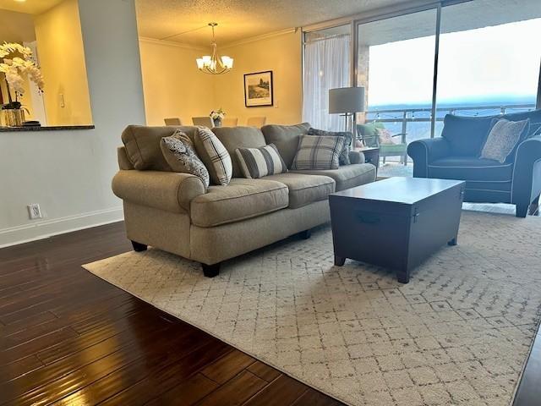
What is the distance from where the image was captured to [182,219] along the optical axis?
91.7 inches

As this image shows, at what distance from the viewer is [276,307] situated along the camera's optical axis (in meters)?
1.86

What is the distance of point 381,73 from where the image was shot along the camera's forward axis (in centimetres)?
564

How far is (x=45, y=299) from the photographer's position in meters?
2.08

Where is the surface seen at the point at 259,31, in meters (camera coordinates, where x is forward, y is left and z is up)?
(6.26, 0.20, 2.94)

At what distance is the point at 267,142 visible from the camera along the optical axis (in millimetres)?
3598

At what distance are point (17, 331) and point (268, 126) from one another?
2.66 metres

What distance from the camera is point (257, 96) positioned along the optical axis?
6.86 metres

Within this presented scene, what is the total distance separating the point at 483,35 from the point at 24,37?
20.7 feet

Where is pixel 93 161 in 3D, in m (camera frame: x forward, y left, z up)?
(3.71, 1.80, 0.42)

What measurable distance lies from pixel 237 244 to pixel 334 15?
14.7 feet

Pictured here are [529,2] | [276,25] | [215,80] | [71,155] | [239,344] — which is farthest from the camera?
[215,80]

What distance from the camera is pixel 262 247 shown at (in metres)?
2.69

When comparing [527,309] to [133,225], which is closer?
[527,309]

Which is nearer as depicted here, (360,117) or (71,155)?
(71,155)

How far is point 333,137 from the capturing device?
357cm

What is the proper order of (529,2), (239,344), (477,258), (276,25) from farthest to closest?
(276,25) > (529,2) > (477,258) > (239,344)

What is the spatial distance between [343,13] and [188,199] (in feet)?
14.6

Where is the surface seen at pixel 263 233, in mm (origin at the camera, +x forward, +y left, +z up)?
(2508, 49, -207)

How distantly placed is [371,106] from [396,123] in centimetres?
47

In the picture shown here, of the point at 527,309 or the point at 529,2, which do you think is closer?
the point at 527,309

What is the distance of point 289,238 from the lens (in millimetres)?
3035

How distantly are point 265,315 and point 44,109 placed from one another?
15.8 ft
